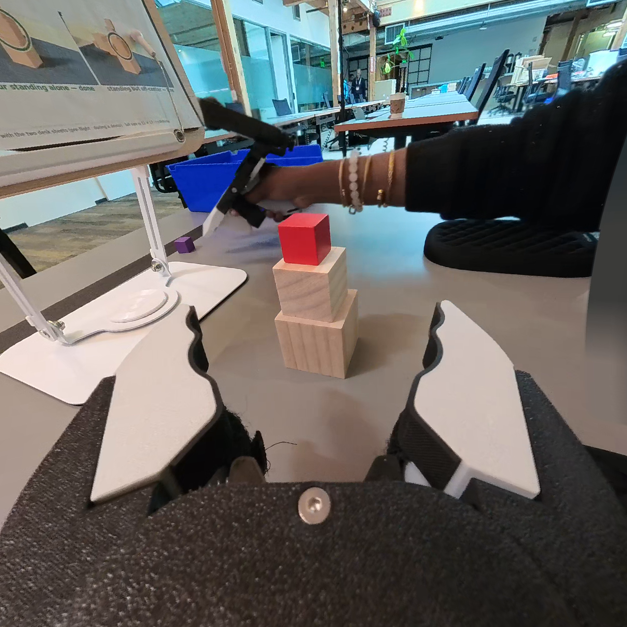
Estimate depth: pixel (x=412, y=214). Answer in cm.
About 49.5 cm
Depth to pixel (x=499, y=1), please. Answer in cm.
About 481.6 cm
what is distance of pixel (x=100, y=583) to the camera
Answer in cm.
About 4.2 cm
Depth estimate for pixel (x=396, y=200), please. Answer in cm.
About 36.0 cm
